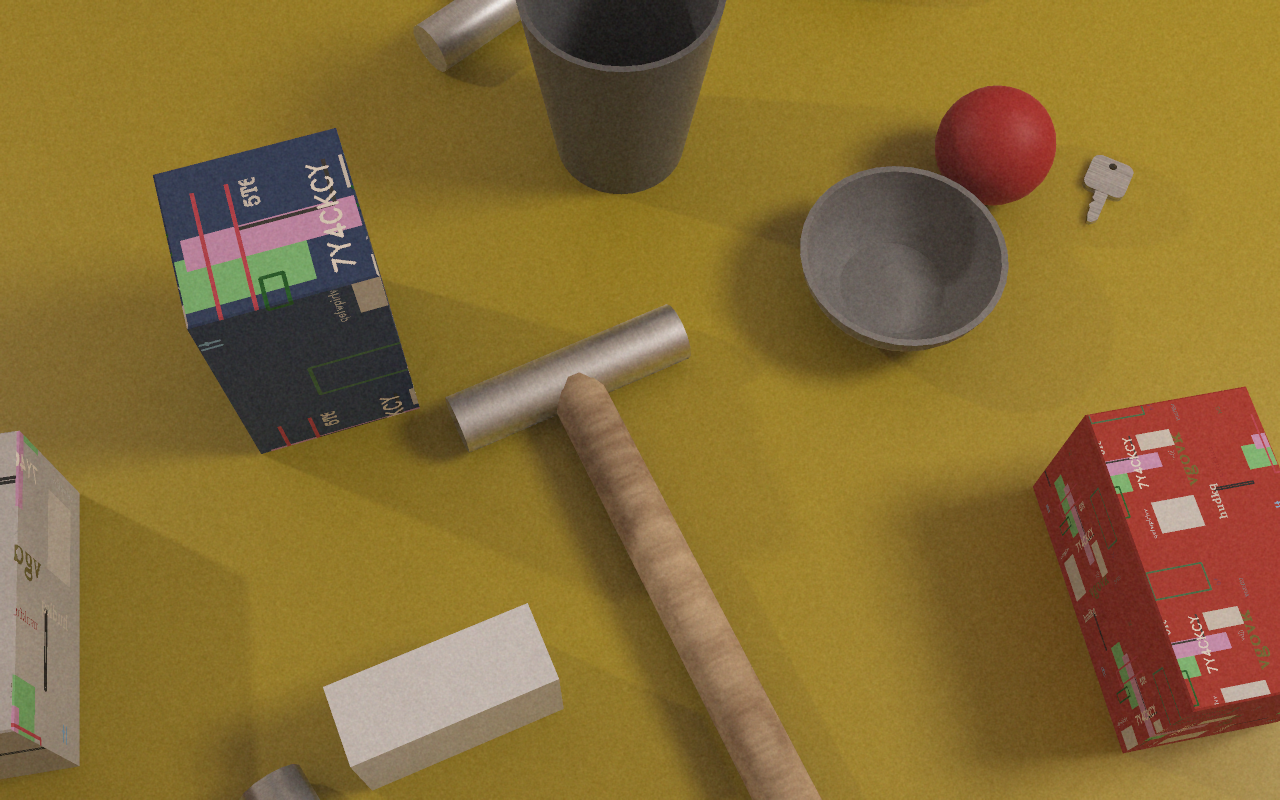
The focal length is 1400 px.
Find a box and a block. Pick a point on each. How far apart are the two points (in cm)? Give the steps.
Box: at (285, 290), depth ≈ 52.8 cm
Block: at (445, 697), depth ≈ 53.4 cm
Difference in the image plane ≈ 16.6 cm
Depth difference = 53.4 − 52.8 = 0.6 cm
Distance = √(difference in the image plane² + depth difference²) = √(16.6² + 0.6²) = 16.6 cm
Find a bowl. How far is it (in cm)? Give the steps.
Pixel: (903, 258)
Edges: (806, 282), (1001, 233)
Size in pixels = √((1001 − 806)² + (282 − 233)²) = 201 px
True size ≈ 9.2 cm
Distance = focal length × true size ÷ size in pixels = 1400 × 9.2 ÷ 201 = 64.1 cm
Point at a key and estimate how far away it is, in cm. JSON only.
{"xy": [1105, 183], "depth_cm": 69.5}
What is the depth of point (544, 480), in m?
0.63
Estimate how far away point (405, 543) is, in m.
0.61
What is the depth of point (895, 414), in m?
0.64
